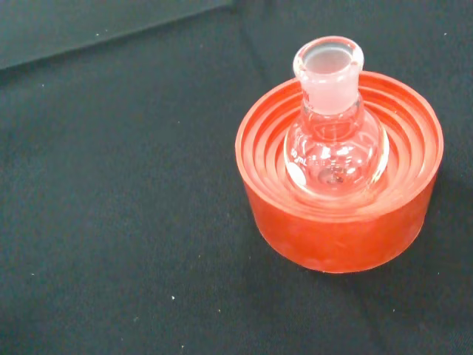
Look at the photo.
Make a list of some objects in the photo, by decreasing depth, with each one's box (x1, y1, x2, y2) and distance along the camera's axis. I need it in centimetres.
clear glass flask: [284, 36, 389, 200]; 20.2 cm
red flask stand: [235, 72, 443, 273]; 20.0 cm

